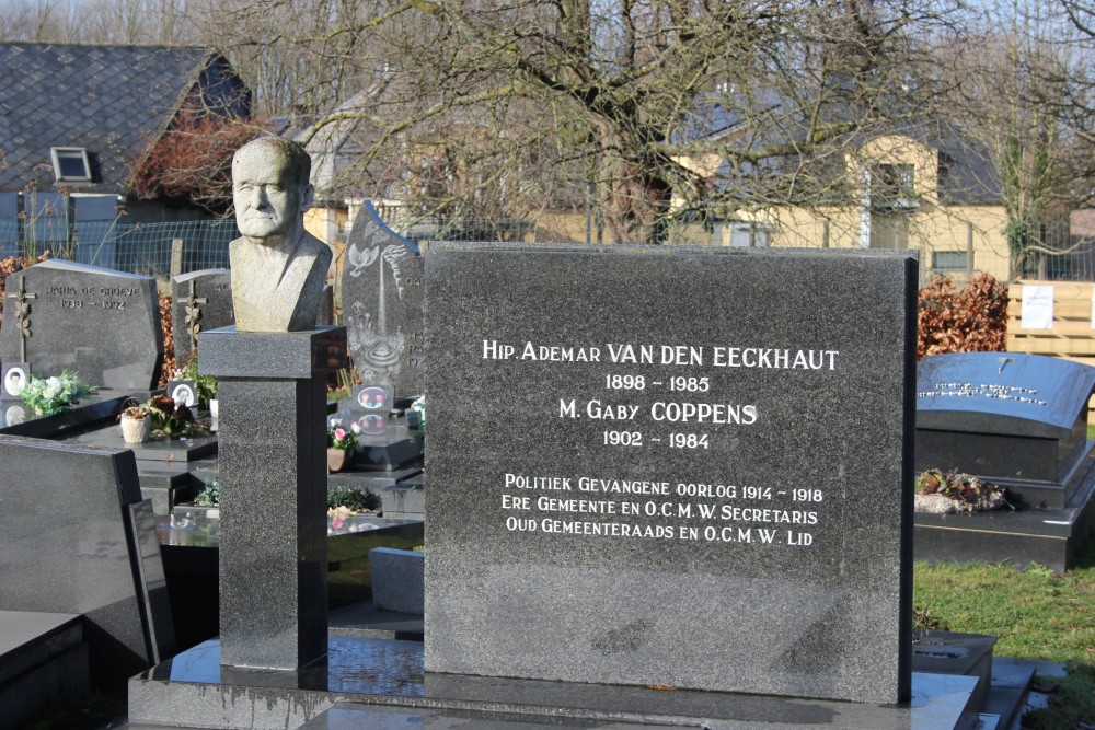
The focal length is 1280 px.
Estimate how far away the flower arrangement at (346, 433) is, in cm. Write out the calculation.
Edges: (328, 431), (360, 431)
Real size ≈ 23.7 cm
Size in pixels = 360 − 328 = 32 px
Distance from the camera = focal length × real size / size in pixels = 1280 × 23.7 / 32 = 948.0 cm
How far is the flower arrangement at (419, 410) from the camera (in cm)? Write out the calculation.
Edges: (421, 394), (421, 429)
Real size ≈ 29.2 cm
Size in pixels = 429 − 394 = 35 px
Distance from the camera = focal length × real size / size in pixels = 1280 × 29.2 / 35 = 1067.9 cm
